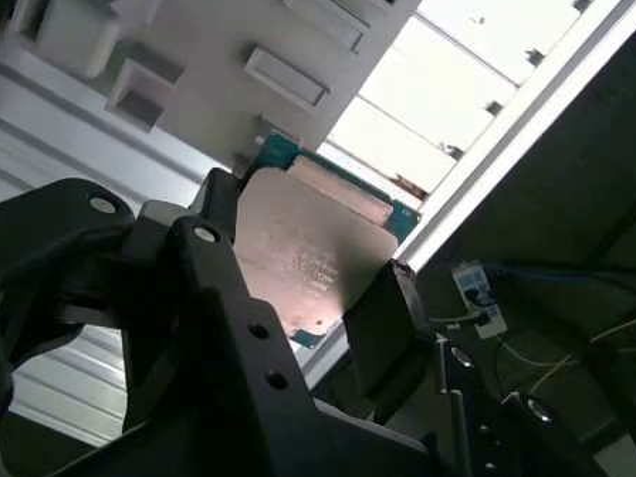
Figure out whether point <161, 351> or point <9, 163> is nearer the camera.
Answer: Point <161, 351>.
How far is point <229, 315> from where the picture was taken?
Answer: 8.3 cm.
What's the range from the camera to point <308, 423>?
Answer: 7.1 cm.
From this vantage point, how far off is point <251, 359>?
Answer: 7.6 cm.
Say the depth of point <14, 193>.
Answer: 42.8 cm.
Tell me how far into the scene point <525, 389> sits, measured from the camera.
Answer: 166.8 cm.
